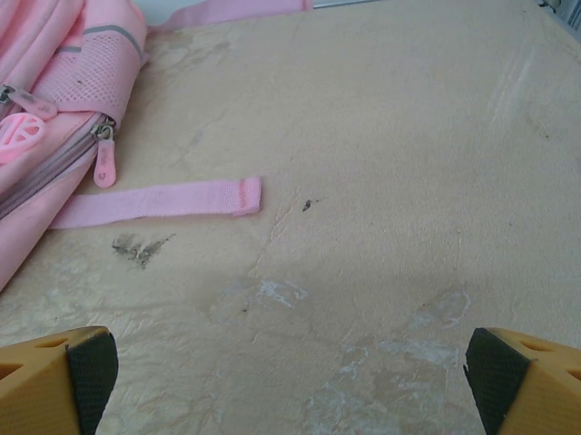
Depth estimate for the spot at x=286, y=134, please. (in metres)
0.246 metres
What's the z-distance of the spot at x=64, y=182 from the camera, in metres?
0.217 metres
Compared with the spot at x=524, y=188, is the spot at x=55, y=100 farther from the camera? True or false?
True
Which one is deeper in the image, the spot at x=302, y=392 or the spot at x=22, y=74?
The spot at x=22, y=74
How far do you reckon the spot at x=286, y=134 is from the spot at x=524, y=188, in metres?
0.147 metres
Compute the depth of the spot at x=113, y=56 in camera coordinates. (in metres)
0.262 metres
